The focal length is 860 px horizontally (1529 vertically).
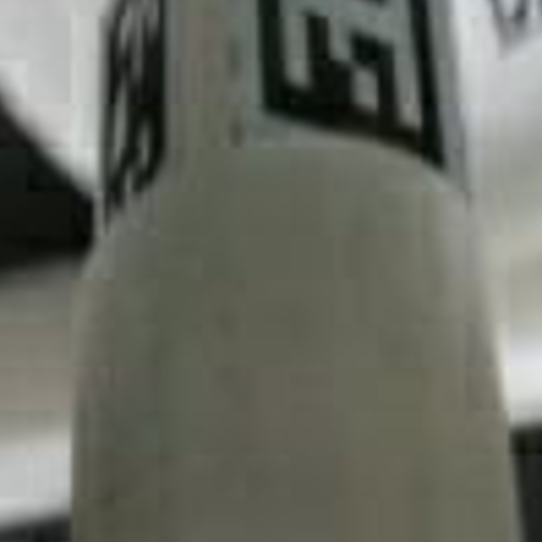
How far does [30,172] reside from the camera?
0.225 metres

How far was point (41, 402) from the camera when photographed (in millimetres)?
233

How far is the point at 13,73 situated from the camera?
183mm

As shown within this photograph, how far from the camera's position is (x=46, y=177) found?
226mm

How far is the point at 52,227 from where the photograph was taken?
236 mm

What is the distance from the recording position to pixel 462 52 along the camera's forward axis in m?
0.202

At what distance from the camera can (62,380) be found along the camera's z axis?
0.234 m
